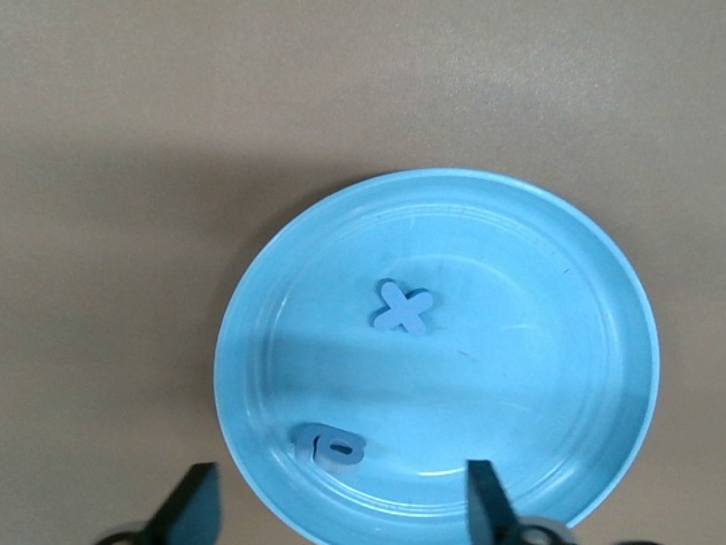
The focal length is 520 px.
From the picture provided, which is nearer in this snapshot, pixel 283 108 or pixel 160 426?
pixel 283 108

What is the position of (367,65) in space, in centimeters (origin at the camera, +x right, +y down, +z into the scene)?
(0.2, -8.7, 22.0)

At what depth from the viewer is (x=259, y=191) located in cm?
23.4

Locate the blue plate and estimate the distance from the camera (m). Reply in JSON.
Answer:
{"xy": [548, 369], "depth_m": 0.245}

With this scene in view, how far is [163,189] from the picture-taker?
0.23m

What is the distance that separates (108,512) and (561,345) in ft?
0.83

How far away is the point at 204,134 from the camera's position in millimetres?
228

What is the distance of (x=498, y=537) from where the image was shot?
0.11 metres

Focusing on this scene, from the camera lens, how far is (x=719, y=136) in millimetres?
222

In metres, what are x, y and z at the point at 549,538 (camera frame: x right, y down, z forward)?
(0.039, 0.055, 0.104)

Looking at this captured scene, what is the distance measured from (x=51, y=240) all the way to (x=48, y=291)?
2.5 cm

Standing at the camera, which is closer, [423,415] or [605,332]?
[605,332]

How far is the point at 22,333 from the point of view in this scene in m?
0.25

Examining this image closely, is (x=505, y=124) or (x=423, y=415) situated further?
(x=423, y=415)

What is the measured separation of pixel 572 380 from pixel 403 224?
111mm

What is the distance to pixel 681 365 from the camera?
24.8 centimetres

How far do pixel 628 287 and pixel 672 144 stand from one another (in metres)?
0.07

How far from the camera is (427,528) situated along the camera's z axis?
26.2 cm
